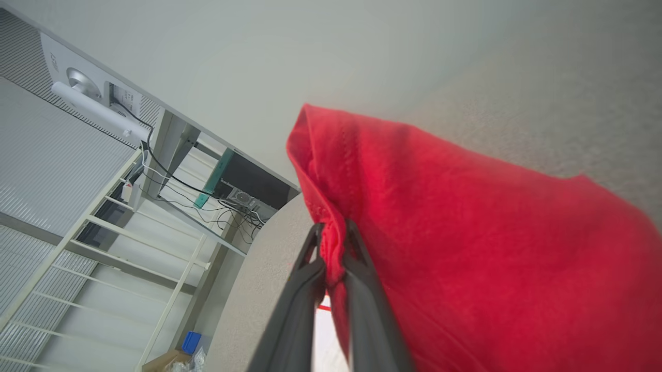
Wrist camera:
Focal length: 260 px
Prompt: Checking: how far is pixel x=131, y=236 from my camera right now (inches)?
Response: About 82.7 in

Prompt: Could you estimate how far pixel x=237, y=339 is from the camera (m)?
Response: About 0.458 m

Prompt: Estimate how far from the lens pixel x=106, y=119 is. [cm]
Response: About 96.3 cm

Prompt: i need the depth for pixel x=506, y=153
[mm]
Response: About 202 mm

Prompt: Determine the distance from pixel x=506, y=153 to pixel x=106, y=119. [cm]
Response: About 130.3 cm

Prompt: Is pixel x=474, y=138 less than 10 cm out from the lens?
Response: No

